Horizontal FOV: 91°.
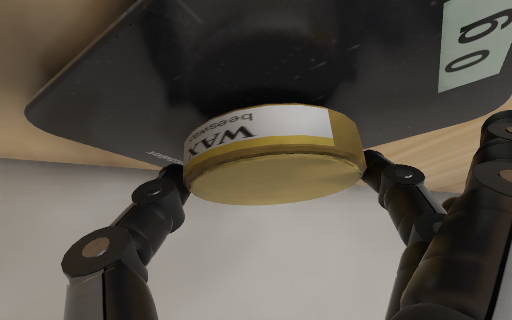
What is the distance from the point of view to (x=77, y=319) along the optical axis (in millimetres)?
64

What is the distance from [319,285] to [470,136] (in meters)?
0.21

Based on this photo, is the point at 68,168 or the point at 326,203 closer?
the point at 68,168

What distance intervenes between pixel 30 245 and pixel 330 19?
9.91 inches

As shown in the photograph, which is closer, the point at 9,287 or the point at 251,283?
the point at 9,287

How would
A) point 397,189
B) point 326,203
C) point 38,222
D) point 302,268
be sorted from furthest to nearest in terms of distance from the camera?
1. point 326,203
2. point 302,268
3. point 38,222
4. point 397,189

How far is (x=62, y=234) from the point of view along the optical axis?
8.05 inches

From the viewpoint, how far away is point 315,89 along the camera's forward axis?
0.12 metres

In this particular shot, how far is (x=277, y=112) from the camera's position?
0.306ft

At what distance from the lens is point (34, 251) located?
193 mm

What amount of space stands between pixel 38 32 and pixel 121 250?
9.3cm

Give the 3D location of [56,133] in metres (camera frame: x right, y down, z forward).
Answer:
(-0.109, -0.015, 0.139)

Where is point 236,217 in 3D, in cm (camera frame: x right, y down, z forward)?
(-2.1, 6.2, 27.5)

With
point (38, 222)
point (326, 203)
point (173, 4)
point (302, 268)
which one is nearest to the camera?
point (173, 4)

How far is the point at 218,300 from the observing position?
23.7 cm

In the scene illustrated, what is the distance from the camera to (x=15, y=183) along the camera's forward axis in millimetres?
203

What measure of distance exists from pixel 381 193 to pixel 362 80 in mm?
52

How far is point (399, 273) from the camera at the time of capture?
0.243ft

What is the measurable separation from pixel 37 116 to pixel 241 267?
0.21 metres

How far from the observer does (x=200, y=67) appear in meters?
0.10

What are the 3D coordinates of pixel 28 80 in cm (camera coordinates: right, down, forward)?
(-11.2, -3.9, 12.5)

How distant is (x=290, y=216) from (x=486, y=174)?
250mm
